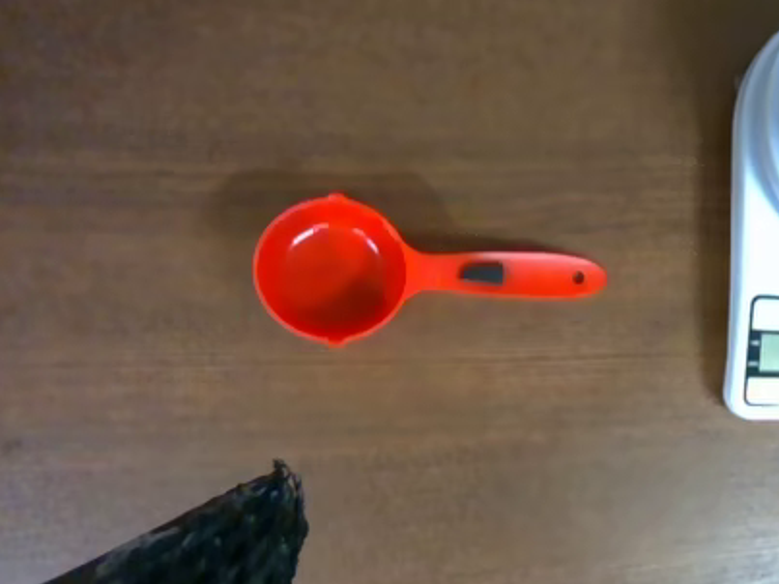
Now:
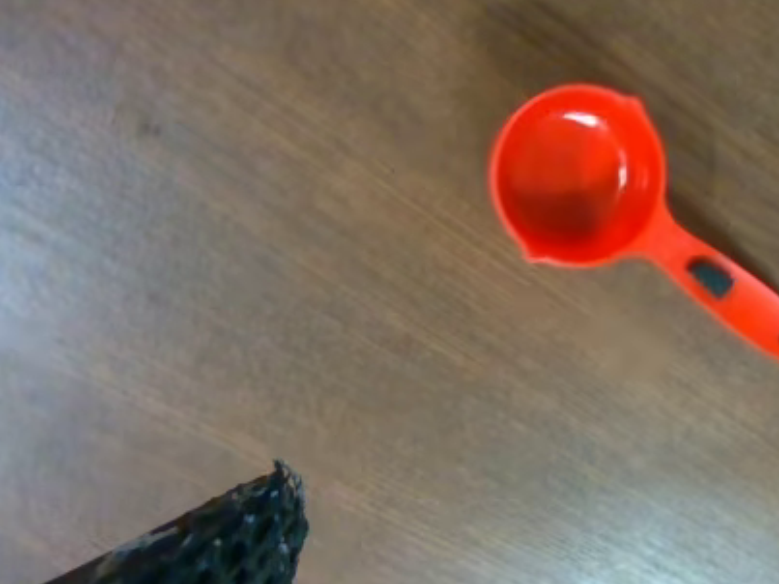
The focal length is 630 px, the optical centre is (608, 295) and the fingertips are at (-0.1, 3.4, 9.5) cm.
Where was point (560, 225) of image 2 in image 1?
[352, 309]
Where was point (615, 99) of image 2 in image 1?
[320, 203]
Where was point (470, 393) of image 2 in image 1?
[378, 469]
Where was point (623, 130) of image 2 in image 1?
[346, 218]
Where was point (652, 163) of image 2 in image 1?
[379, 226]
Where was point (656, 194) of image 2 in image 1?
[398, 244]
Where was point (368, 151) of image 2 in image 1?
[184, 354]
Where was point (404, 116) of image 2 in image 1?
[195, 314]
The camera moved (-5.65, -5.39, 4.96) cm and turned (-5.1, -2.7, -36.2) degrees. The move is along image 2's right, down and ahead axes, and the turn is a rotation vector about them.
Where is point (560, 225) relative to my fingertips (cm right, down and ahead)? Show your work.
Same point in image 1: (352, 309)
Lens distortion: small
Corrected for the turn = (352, 309) rotated by (5.1, 2.7, 36.2) degrees = (439, 112)
Shift in x = 439 - 560 = -121 px
Pixels from centre = 439 - 608 = -169 px
Depth = (focal length * move right - pixels from centre * move ahead) / shift = (630 * (-5.65) - (-169) * 4.96) / (-121) = (-3559.5 - (-838.24)) / (-121) = -2721.26 / (-121) = 22.5 cm
Right of the camera = (x - centre x) * depth / focal length = (560 - 608) * 22.5 / 630 = -1.7 cm
Down from the camera = (y - centre y) * depth / focal length = (225 - 295) * 22.5 / 630 = -2.5 cm
Offset = (right, down, depth) - fingertips = (-1.7, -2.5, 22.5) - (-0.1, 3.4, 9.5) = (-1.6, -5.9, 13.0) cm
Between the fingers? no
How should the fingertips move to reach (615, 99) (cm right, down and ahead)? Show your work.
Same point in image 1: (320, 203)
Lens distortion: small
Corrected for the turn = (320, 203) rotated by (5.1, 2.7, 36.2) degrees = (473, 4)
Shift in x = 473 - 615 = -142 px
Pixels from centre = 473 - 608 = -135 px
Depth = (focal length * move right - pixels from centre * move ahead) / shift = (630 * (-5.65) - (-135) * 4.96) / (-142) = (-3559.5 - (-669.6)) / (-142) = -2889.9 / (-142) = 20.4 cm
Right of the camera = (x - centre x) * depth / focal length = (615 - 608) * 20.4 / 630 = 0.2 cm
Down from the camera = (y - centre y) * depth / focal length = (99 - 295) * 20.4 / 630 = -6.3 cm
Offset = (right, down, depth) - fingertips = (0.2, -6.3, 20.4) - (-0.1, 3.4, 9.5) = (0.3, -9.7, 10.9) cm
Between the fingers? no
